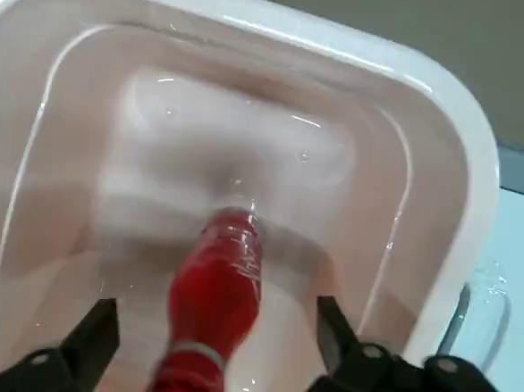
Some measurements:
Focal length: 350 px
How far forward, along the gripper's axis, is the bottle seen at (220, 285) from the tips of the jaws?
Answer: The bottle seen at (220, 285): 0.7 in.
